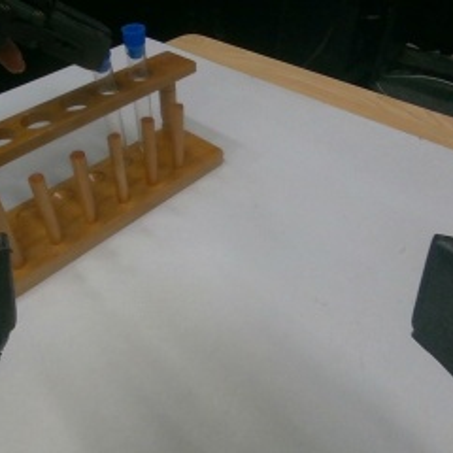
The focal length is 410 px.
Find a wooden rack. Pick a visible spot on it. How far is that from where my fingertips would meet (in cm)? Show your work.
Where the fingertips would meet: pixel (203, 249), depth ≈ 11.2 cm
Wooden rack: pixel (78, 212), depth ≈ 31.2 cm
Ahead = object depth - fingertip depth = 31.2 - 11.2 = 20.0 cm
Right of the fingertips ≈ -7.9 cm
Down from the fingertips ≈ -1.7 cm
Straight-line distance = sqrt(ahead^2 + right^2 + down^2) = sqrt(20.0^2 + (-7.9)^2 + (-1.7)^2) = 21.6 cm
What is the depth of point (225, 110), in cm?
43.9
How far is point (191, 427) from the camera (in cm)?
21.1
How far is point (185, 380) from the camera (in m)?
0.23
